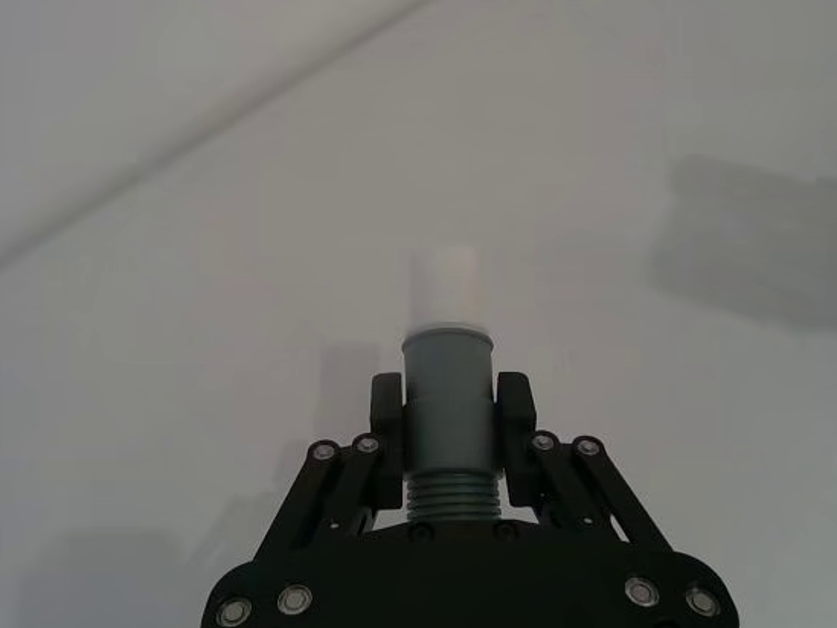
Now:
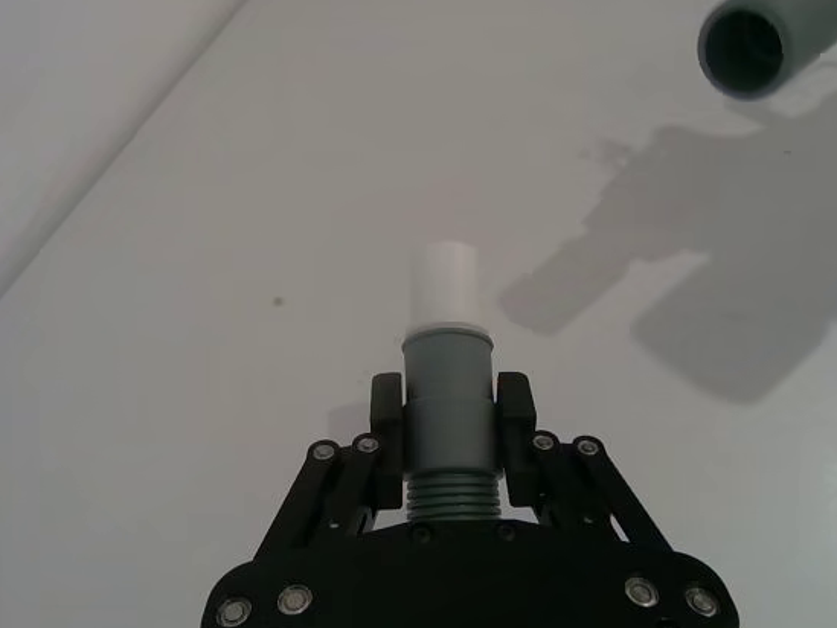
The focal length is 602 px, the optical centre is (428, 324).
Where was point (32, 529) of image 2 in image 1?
[162, 405]
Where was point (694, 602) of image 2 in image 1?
on the gripper
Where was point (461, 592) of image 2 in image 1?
on the gripper
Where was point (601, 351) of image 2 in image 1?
[820, 481]
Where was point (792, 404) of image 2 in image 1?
out of view
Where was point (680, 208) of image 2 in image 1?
out of view
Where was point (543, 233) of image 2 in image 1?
[790, 317]
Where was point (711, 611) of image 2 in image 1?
on the gripper
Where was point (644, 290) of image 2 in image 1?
out of view
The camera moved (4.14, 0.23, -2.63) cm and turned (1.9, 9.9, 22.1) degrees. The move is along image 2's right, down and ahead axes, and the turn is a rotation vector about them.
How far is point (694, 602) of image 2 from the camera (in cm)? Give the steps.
In image 1: it moves with the camera, so can't triangulate
Estimated depth ≈ 10.8 cm
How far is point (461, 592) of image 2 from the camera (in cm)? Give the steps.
In image 1: it moves with the camera, so can't triangulate
Estimated depth ≈ 11.1 cm
